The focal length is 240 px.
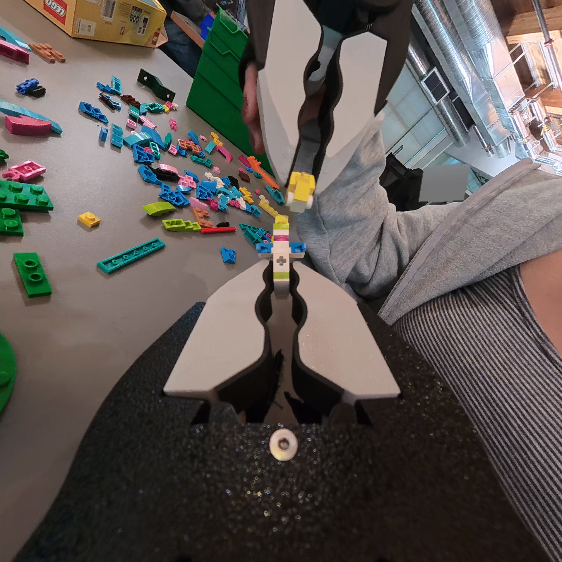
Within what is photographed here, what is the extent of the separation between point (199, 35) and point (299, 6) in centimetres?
155.2

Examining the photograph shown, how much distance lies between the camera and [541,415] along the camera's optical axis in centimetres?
17.1

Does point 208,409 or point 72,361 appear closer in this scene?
point 208,409

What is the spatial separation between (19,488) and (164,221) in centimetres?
16.1

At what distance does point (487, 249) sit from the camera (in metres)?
0.240

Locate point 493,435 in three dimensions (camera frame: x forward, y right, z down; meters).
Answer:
(0.180, 0.162, 0.118)

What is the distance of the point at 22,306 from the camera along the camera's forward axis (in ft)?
0.343

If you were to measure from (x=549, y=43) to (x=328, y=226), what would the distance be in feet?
16.009

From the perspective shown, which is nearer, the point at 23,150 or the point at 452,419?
the point at 452,419

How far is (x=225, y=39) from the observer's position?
0.328 metres

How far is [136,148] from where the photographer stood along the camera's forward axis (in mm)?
224

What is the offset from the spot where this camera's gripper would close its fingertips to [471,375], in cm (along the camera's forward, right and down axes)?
(6.2, 16.6, 9.2)

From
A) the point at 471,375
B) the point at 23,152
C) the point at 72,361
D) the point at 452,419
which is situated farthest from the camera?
the point at 471,375

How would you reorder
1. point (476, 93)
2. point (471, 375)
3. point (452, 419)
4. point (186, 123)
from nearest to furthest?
point (452, 419)
point (471, 375)
point (186, 123)
point (476, 93)

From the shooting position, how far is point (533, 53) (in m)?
3.448

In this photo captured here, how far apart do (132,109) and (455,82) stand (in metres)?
6.183

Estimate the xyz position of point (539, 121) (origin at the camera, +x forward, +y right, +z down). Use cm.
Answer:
(377.8, 414.3, -255.4)

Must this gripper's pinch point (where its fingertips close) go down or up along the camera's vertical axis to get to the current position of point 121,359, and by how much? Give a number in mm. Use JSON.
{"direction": "down", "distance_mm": 48}

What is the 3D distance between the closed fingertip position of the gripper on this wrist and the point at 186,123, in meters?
0.326

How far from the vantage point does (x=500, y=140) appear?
445.0cm

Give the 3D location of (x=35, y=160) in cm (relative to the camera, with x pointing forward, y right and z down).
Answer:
(15.1, -15.7, -7.7)

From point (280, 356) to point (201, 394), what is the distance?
5.10 inches

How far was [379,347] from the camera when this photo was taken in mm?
76

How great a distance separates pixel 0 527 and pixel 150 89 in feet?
1.454

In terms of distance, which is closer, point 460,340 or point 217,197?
point 460,340

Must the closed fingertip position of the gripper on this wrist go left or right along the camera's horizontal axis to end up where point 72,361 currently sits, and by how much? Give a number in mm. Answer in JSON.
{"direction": "left", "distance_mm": 93}

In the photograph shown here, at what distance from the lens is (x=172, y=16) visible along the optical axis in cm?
110.4
